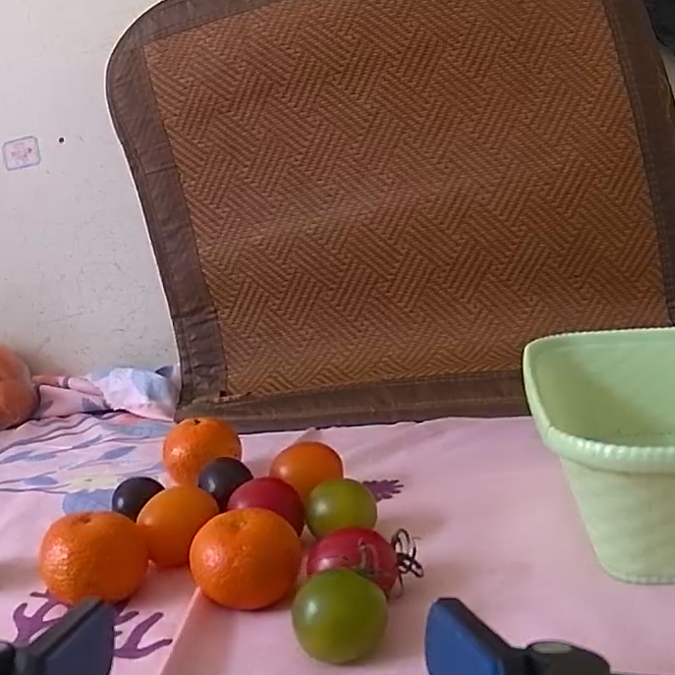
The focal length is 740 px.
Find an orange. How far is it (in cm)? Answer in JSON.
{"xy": [247, 551], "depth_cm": 23.9}
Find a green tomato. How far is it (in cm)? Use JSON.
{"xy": [340, 608], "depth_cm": 20.5}
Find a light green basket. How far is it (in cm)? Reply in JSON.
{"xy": [673, 506], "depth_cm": 19.3}
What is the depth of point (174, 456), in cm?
35.3
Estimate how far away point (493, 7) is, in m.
0.403
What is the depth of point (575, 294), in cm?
45.8
